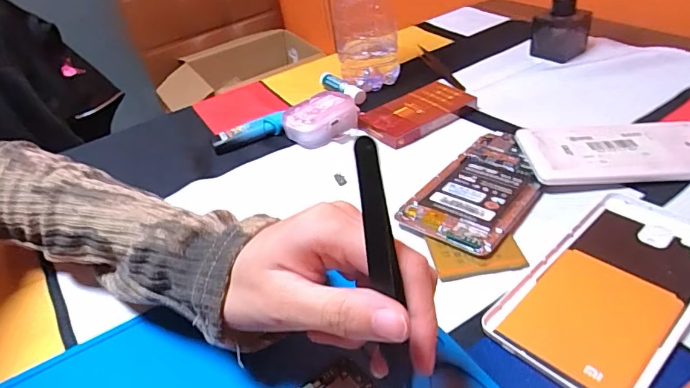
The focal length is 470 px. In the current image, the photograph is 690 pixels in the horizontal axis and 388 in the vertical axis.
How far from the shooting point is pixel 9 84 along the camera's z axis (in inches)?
30.24

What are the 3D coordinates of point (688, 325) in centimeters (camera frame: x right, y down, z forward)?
(17.5, 6.7, 24.2)

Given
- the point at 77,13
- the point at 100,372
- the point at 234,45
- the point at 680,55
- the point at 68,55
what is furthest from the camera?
the point at 77,13

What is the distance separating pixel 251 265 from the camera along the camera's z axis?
0.201 m

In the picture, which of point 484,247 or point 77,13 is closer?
point 484,247

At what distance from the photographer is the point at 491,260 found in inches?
11.50

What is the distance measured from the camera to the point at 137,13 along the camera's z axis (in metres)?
1.226

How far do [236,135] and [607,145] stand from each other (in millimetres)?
317

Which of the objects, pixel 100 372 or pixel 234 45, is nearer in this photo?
pixel 100 372

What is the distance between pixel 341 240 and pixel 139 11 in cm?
126.4

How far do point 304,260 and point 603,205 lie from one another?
0.767 ft

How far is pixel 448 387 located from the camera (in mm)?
234

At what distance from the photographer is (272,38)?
1.269m

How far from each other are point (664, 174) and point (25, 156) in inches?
17.32

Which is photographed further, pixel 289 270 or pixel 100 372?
pixel 100 372

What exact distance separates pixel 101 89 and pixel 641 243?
921 mm

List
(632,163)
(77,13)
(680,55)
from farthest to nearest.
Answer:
(77,13) > (680,55) > (632,163)

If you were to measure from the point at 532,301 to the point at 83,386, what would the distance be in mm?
259

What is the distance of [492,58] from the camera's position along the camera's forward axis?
544mm

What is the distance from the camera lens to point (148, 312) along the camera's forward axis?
29.6 cm

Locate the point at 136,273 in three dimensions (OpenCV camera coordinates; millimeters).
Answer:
(-110, 42, 250)

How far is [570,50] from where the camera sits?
51.6cm

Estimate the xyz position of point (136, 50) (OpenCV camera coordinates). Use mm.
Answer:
(-555, -381, 1251)
